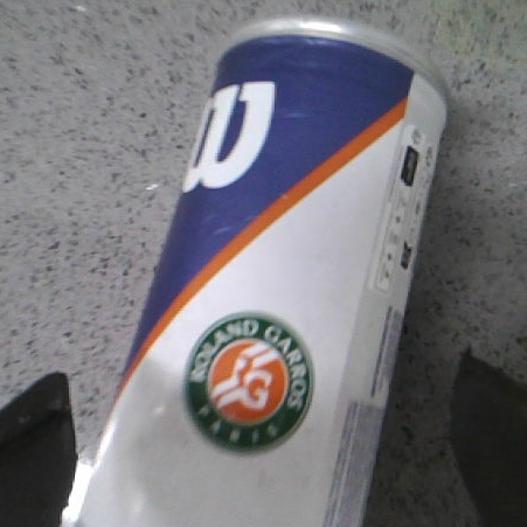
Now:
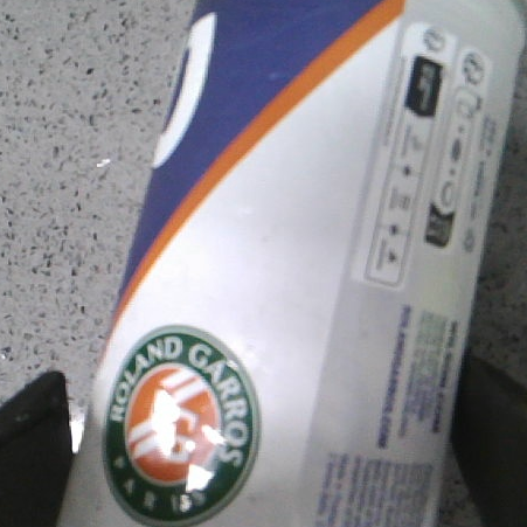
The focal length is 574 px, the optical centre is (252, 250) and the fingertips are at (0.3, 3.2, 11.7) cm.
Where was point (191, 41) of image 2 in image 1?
[244, 97]
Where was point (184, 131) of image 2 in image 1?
[248, 166]
